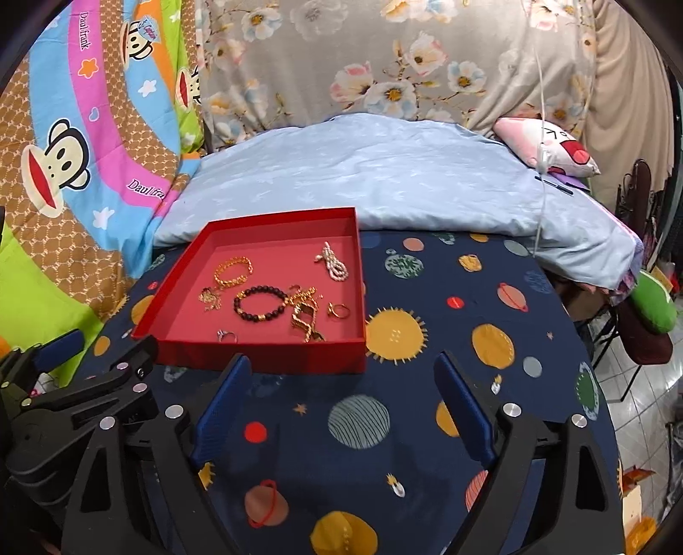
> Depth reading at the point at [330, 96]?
0.882 m
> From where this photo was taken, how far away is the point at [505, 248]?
0.371 m
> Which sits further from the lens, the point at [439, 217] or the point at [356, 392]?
the point at [439, 217]
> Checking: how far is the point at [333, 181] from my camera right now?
0.503 m
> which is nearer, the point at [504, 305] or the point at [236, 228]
the point at [504, 305]
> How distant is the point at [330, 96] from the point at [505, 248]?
0.938 m
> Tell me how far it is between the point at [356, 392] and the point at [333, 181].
0.419 m
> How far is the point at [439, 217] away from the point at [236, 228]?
0.321 m
